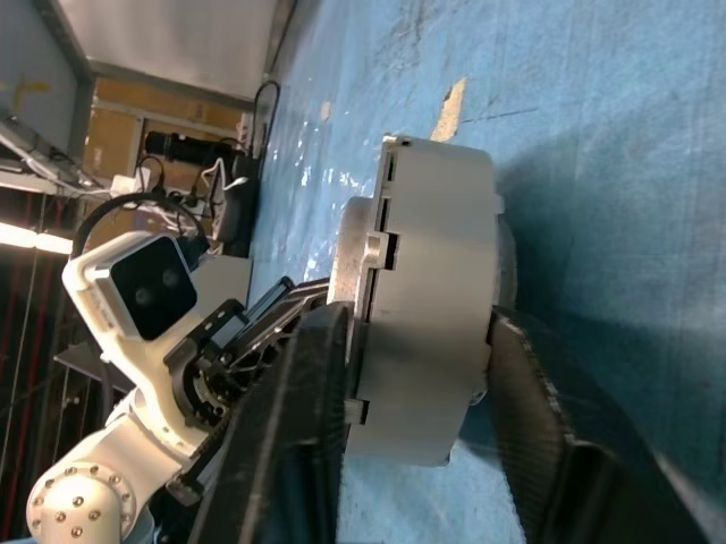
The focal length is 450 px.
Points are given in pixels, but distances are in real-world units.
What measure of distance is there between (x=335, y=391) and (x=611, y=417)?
0.132ft

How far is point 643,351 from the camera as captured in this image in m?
0.094

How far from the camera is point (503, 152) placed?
0.151 metres

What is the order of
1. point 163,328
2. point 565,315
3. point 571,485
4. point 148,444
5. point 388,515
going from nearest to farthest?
point 571,485, point 565,315, point 388,515, point 163,328, point 148,444

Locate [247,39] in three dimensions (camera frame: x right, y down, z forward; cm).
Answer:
(-22.4, -47.7, 91.3)

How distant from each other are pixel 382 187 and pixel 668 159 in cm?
6.1

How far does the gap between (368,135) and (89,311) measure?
0.616ft

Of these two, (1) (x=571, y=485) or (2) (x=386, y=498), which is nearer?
(1) (x=571, y=485)

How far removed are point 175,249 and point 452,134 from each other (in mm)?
141

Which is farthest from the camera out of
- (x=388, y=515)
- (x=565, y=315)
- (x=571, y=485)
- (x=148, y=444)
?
(x=148, y=444)

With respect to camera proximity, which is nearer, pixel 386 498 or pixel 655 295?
pixel 655 295

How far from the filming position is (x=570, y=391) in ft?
0.218

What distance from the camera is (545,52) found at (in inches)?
5.42

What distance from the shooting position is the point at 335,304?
0.094 metres

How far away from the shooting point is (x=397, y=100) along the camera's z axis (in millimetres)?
247

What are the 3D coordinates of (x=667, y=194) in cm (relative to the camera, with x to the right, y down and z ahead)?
(6.6, -1.6, 9.4)

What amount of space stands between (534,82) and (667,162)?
0.191 ft

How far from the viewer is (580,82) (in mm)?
122

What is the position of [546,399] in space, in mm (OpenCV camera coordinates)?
(28, 19, 66)

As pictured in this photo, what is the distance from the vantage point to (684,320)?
3.44 inches

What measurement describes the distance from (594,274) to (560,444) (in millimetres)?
60

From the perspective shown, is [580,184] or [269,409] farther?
[580,184]

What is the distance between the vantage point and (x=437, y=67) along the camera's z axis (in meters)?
0.207
